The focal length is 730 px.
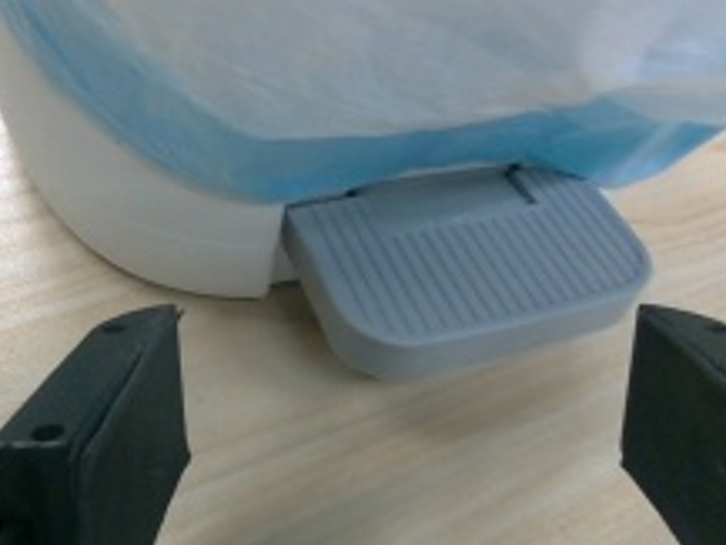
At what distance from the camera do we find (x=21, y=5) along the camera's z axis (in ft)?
0.350

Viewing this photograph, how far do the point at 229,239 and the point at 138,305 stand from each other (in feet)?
0.095

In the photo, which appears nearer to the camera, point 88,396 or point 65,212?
point 88,396

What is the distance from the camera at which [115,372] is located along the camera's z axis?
0.262ft

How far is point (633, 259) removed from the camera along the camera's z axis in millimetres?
148

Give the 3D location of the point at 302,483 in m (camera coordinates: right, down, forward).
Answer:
(-0.012, 0.041, 0.140)

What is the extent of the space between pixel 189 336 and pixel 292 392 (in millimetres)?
26

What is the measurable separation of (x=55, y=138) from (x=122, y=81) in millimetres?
39

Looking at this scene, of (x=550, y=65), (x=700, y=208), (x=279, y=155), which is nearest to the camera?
(x=550, y=65)

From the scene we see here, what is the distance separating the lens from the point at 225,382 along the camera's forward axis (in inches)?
5.92

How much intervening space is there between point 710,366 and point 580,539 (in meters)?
0.073

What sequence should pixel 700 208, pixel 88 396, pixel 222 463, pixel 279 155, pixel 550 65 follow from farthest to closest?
1. pixel 700 208
2. pixel 222 463
3. pixel 279 155
4. pixel 550 65
5. pixel 88 396

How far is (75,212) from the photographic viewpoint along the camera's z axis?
15.5 cm

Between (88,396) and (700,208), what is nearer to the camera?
(88,396)

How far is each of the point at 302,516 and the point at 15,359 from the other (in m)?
0.066

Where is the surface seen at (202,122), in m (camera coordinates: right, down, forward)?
(-0.024, -0.022, 0.108)

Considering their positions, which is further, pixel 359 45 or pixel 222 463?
pixel 222 463

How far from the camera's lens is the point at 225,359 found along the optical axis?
15.4cm

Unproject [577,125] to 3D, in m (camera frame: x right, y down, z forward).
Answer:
(0.043, -0.029, 0.147)

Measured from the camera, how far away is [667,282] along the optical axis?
196 mm

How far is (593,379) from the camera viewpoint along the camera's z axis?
17.0 centimetres

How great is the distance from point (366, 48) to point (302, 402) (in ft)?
0.267

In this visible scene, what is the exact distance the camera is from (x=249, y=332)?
15.9cm
